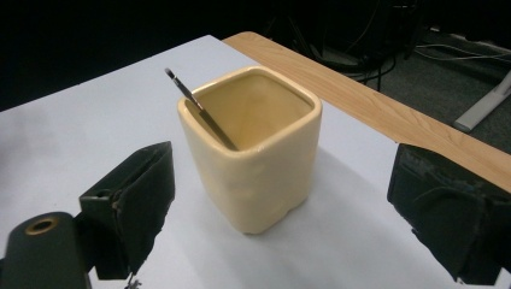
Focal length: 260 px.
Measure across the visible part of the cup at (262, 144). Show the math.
Real span: about 12.4 cm
Edges: (227, 73), (293, 206)
Span in pixels = sqrt((293 - 227)^2 + (206 - 73)^2) = 148 px
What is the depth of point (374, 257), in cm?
21.2
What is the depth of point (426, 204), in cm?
7.7
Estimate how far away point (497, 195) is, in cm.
6.1
